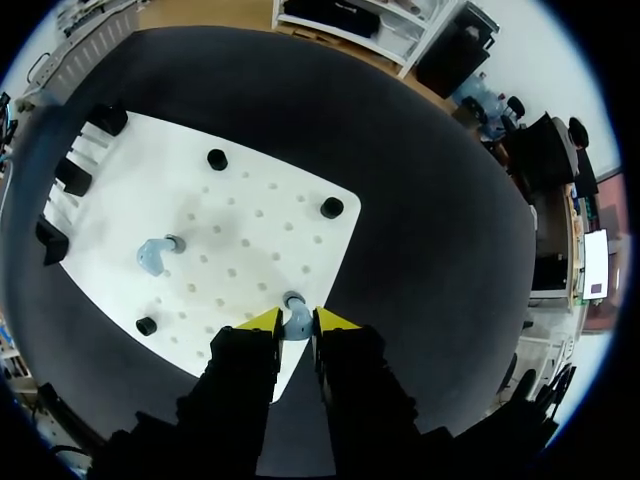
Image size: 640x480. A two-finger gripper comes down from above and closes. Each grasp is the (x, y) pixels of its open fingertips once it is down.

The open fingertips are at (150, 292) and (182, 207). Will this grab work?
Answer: Yes

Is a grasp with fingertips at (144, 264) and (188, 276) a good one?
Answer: Yes

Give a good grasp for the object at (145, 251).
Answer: [[161, 306], [179, 200]]

